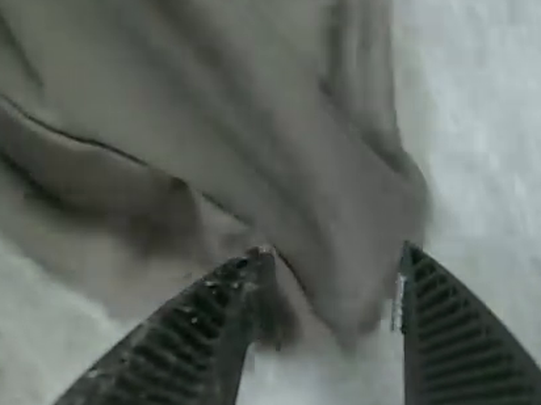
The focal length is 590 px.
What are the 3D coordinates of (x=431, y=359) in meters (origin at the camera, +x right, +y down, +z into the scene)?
(0.027, 0.026, 0.098)

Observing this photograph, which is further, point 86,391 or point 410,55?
point 410,55

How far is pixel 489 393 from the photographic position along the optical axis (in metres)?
0.089

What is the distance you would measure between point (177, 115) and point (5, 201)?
0.162 ft

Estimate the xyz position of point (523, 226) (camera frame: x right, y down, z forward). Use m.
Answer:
(0.075, 0.007, 0.173)

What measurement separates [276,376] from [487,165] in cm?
8.7

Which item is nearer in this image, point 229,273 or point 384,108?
point 229,273

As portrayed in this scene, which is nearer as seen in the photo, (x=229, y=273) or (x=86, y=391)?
(x=86, y=391)

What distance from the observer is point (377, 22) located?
16.3cm

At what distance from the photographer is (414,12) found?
167mm

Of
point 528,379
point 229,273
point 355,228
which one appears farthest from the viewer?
point 355,228

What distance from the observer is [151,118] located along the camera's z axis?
0.153 m

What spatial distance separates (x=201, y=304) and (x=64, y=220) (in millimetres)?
61

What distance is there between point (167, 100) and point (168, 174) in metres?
0.019

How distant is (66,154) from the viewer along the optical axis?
0.149 metres

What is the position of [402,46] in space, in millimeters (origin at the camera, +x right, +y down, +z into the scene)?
(38, -45, 168)

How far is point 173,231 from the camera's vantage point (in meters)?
0.158

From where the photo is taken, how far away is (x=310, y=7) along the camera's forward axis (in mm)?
159

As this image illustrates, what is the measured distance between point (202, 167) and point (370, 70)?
0.053 meters

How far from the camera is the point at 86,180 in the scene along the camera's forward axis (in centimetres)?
15.2

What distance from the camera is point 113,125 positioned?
151 millimetres

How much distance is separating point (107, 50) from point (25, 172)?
0.121ft

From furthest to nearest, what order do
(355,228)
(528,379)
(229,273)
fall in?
(355,228) → (229,273) → (528,379)
